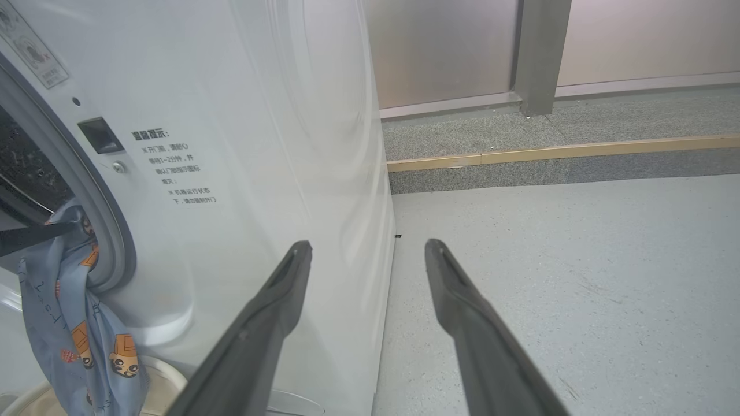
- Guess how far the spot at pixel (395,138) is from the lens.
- Roughly 100.9cm.
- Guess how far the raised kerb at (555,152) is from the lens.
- Roughly 78.6cm.
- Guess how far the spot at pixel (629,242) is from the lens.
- Roughly 62.1cm.
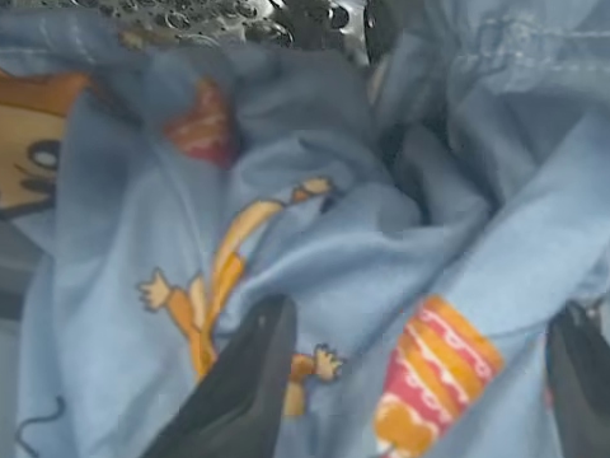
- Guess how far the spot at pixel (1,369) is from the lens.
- Roughly 15.7cm.
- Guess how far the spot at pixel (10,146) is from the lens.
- Roughly 16.3cm.
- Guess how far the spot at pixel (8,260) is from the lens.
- Roughly 16.7cm.
